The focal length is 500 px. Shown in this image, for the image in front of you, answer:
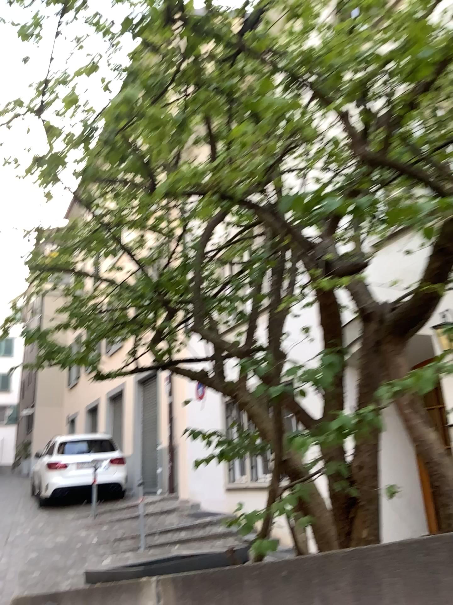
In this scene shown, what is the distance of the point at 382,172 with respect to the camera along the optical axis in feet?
6.15

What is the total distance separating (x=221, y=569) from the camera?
1445 millimetres

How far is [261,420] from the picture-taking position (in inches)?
89.3

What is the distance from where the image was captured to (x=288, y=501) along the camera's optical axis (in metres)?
2.02

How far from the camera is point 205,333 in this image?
7.31ft

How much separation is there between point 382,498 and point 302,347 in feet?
4.79

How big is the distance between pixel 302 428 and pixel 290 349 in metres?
1.06

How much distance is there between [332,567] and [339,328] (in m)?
0.79

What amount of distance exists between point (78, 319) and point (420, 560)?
1.89 metres

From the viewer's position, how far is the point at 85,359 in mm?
2643

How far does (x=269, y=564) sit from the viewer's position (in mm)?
1349

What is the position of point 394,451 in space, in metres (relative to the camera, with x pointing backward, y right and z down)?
(-1.64, 0.54, 0.49)

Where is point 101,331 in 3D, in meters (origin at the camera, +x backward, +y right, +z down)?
(-2.52, -0.63, 0.15)

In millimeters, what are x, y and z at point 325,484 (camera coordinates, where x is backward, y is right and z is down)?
(-1855, 361, 674)

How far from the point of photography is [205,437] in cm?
238

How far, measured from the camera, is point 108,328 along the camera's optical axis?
8.33ft
